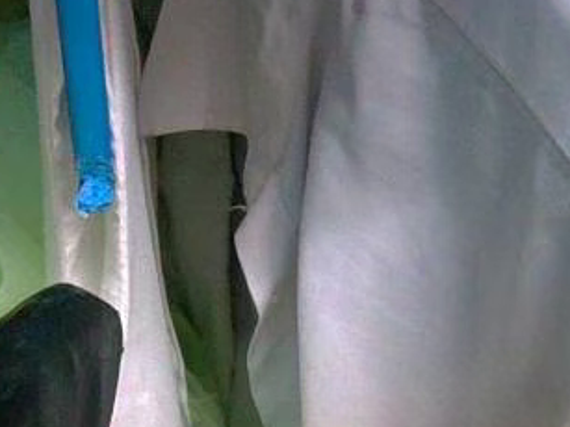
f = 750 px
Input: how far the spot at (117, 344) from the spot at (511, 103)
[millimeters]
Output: 120 mm
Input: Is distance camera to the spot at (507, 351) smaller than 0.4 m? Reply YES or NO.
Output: YES
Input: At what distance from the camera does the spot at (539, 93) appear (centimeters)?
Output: 17.3 cm
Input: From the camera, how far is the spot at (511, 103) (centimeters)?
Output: 18.4 cm
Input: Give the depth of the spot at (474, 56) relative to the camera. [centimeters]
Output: 19.8 cm
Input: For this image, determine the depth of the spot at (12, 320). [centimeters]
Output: 8.9 cm
